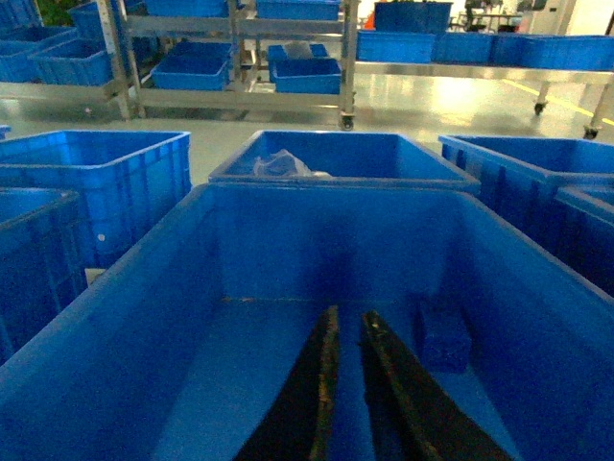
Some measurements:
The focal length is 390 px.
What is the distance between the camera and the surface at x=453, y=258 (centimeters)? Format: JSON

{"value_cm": 45.7}

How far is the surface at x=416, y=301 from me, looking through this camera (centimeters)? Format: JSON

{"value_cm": 50.9}

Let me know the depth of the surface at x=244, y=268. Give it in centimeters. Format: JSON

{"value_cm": 50.0}

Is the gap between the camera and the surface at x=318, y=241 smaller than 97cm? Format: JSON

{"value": true}

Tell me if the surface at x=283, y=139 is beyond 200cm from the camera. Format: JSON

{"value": false}

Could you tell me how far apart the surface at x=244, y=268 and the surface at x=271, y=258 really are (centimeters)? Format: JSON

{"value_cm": 3.7}

